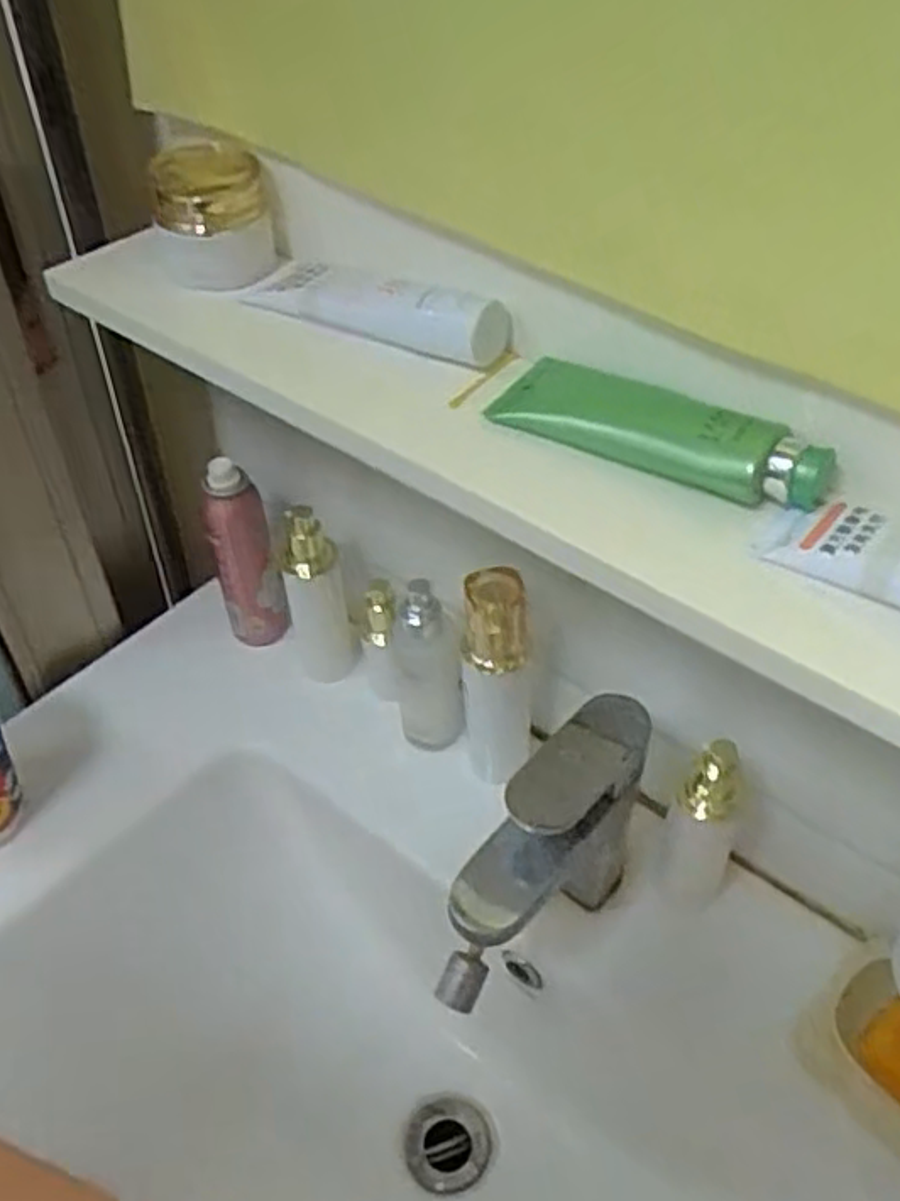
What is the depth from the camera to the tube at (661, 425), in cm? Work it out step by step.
Edge pixels: (509, 385), (835, 489)
Physical size across the line of sight ≈ 15.5 cm
Apparent size = √((835 - 509)² + (489 - 385)²) = 342 px
Focal length ≈ 980 px
Distance = focal length · physical size / apparent size = 980 · 15.5 / 342 = 44.4 cm
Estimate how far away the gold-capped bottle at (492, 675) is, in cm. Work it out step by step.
Edge pixels: (492, 566), (500, 786)
Physical size across the line of sight ≈ 14.6 cm
Apparent size = √((500 - 492)² + (786 - 566)²) = 220 px
Distance = focal length · physical size / apparent size = 980 · 14.6 / 220 = 65.0 cm
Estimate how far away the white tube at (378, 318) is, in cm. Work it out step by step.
Edge pixels: (259, 282), (510, 347)
Physical size across the line of sight ≈ 13.8 cm
Apparent size = √((510 - 259)² + (347 - 282)²) = 259 px
Distance = focal length · physical size / apparent size = 980 · 13.8 / 259 = 52.2 cm
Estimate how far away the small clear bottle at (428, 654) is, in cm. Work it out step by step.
Edge pixels: (417, 578), (435, 751)
Physical size across the line of sight ≈ 11.8 cm
Apparent size = √((435 - 417)² + (751 - 578)²) = 174 px
Distance = focal length · physical size / apparent size = 980 · 11.8 / 174 = 66.5 cm
